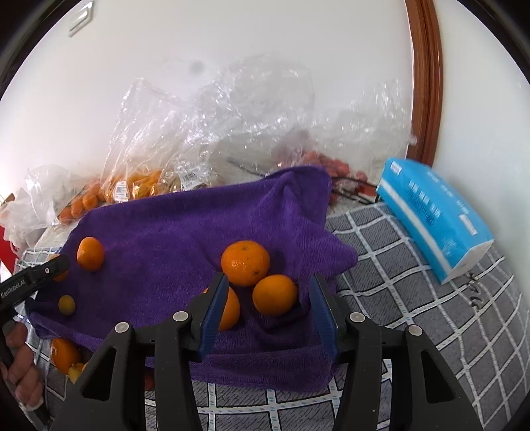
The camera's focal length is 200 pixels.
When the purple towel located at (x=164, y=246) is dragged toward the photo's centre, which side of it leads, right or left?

right

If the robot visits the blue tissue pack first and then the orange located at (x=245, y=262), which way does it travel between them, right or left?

left

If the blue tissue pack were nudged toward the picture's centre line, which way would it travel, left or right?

left

